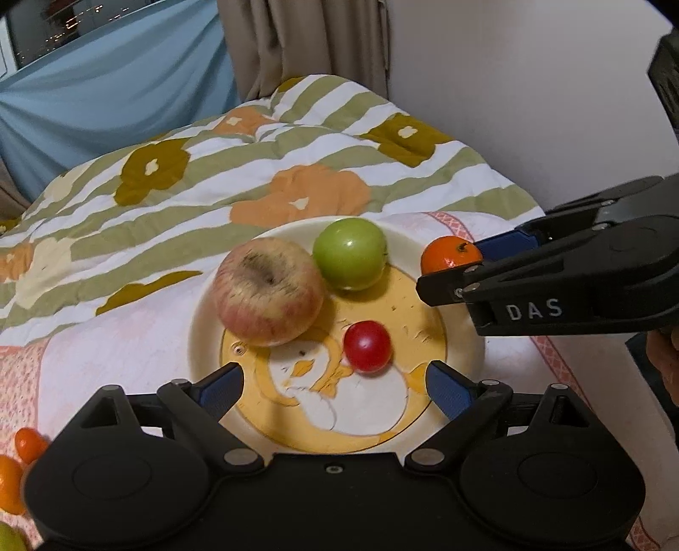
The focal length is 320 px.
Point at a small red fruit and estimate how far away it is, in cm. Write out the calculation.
Location: (366, 346)
Edges: (361, 321), (373, 374)
Apparent size = √((373 - 361)² + (374 - 321)²) = 54 px
Physical size ≈ 3.5 cm
Depth = focal length × physical size / apparent size = 320 × 3.5 / 54 = 20.7 cm
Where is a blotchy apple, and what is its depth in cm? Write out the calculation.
Location: (268, 290)
Edges: (216, 315), (318, 269)
Apparent size = √((318 - 216)² + (315 - 269)²) = 112 px
Physical size ≈ 6.9 cm
Depth = focal length × physical size / apparent size = 320 × 6.9 / 112 = 19.7 cm
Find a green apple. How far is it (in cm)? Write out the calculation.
Location: (350, 254)
Edges: (350, 218), (350, 290)
Apparent size = 290 - 218 = 72 px
Physical size ≈ 5.2 cm
Depth = focal length × physical size / apparent size = 320 × 5.2 / 72 = 23.1 cm
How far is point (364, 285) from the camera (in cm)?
22.7
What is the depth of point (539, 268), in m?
0.09
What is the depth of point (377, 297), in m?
0.24
